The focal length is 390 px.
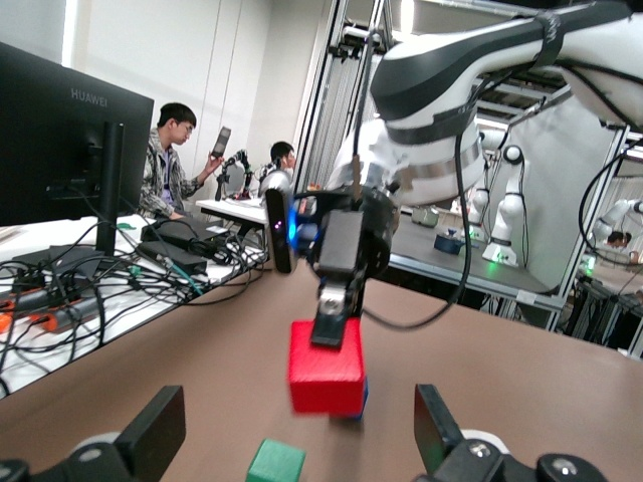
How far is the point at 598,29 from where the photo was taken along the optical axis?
0.402 metres

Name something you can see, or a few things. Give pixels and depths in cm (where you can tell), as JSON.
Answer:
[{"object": "red block", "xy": [327, 367], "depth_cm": 30.7}, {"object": "blue cube", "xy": [366, 394]}]

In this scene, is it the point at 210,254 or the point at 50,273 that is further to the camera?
the point at 210,254

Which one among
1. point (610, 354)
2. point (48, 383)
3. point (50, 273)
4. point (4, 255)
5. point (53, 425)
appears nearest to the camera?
point (53, 425)

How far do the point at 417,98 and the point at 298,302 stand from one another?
2.237 feet

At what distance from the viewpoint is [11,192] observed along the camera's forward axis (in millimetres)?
753

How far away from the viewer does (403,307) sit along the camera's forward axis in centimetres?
116.0

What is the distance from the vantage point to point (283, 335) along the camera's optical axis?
0.802 m

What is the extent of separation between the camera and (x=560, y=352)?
3.561 feet

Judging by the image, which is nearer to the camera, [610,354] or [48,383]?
[48,383]

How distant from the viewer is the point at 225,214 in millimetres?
2335

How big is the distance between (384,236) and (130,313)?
1.894 ft

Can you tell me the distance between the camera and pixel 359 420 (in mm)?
579

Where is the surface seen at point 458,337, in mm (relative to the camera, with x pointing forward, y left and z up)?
(1017, -351, -242)

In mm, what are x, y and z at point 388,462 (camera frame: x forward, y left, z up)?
(506, -83, -284)

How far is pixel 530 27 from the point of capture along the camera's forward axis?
1.327 feet

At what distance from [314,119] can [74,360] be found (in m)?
1.198

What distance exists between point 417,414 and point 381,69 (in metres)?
0.393
